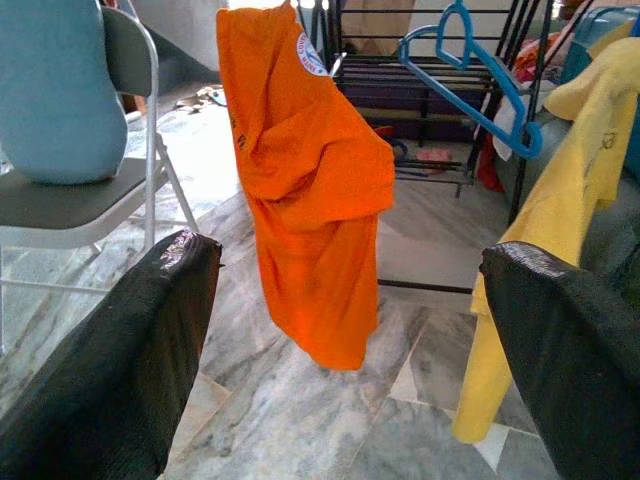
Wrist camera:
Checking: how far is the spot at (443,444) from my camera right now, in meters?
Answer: 0.831 meters from the camera.
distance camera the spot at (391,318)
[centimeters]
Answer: It's roughly 111.2 centimeters from the lens.
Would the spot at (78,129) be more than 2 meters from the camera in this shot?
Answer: No
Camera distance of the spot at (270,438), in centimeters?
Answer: About 84.1 centimeters.
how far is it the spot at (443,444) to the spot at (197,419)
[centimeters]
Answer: 52.1 centimeters or so.
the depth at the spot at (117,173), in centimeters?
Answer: It's roughly 94.9 centimeters from the lens.
